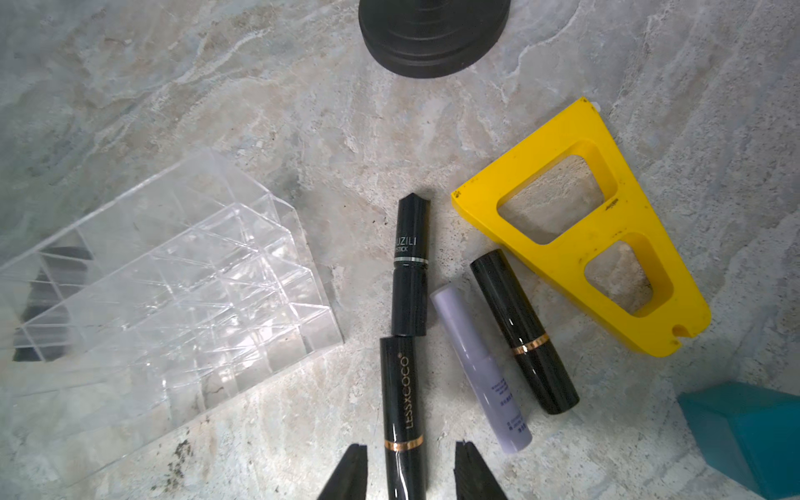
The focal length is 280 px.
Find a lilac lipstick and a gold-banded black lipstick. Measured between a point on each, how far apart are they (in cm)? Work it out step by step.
Lilac lipstick: pixel (479, 372), depth ≈ 14.4 cm
Gold-banded black lipstick: pixel (523, 334), depth ≈ 13.7 cm
Difference across the image ≈ 2.8 cm
Depth difference = 14.4 - 13.7 = 0.7 cm
Total distance = √(difference across the image² + depth difference²) = √(2.8² + 0.7²) = 2.9 cm
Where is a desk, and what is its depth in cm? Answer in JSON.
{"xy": [216, 87], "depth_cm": 19.5}
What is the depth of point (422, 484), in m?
0.144
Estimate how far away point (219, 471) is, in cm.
17.4
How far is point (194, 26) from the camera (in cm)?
20.2
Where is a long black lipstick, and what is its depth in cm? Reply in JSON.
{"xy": [401, 390], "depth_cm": 14.5}
